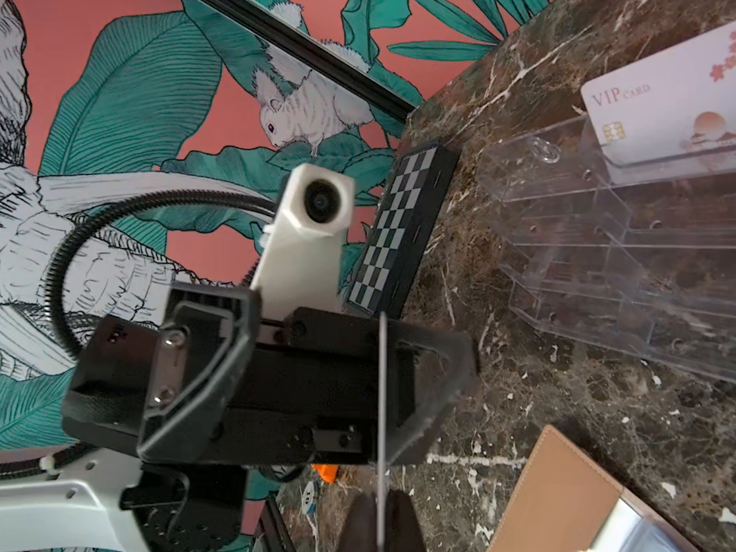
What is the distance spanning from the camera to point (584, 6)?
1.491 feet

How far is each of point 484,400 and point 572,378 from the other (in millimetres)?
92

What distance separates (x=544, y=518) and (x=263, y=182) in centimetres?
67.8

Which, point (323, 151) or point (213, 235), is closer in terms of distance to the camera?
point (213, 235)

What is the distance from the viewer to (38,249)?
0.679 meters

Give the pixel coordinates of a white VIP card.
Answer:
[699, 91]

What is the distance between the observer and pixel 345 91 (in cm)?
87.2

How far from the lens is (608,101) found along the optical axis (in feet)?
0.732

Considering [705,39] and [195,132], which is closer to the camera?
[705,39]

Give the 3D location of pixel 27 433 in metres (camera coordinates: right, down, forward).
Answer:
(-0.504, 0.217, 0.674)

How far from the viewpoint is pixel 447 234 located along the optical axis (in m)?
0.551

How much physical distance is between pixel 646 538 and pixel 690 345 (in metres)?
0.099

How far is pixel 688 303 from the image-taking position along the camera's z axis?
0.255 metres

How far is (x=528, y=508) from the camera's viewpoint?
0.293 meters

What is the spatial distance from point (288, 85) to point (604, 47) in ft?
1.907

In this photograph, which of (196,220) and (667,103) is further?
(196,220)

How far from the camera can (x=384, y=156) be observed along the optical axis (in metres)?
0.901

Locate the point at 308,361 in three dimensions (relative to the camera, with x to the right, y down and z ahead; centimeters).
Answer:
(-2.8, 3.8, 21.4)

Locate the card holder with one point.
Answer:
(549, 523)
